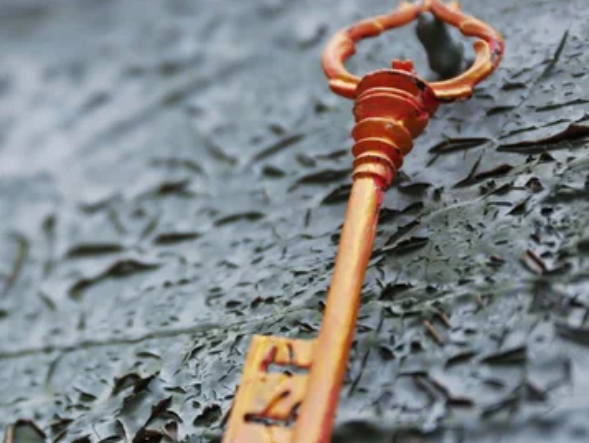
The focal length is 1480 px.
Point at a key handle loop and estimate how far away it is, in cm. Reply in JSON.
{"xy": [401, 19], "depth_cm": 21.7}
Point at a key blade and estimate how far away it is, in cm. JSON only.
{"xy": [273, 405], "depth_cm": 17.4}
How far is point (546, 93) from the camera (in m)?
0.213
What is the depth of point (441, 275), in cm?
19.4
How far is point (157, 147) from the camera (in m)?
0.262
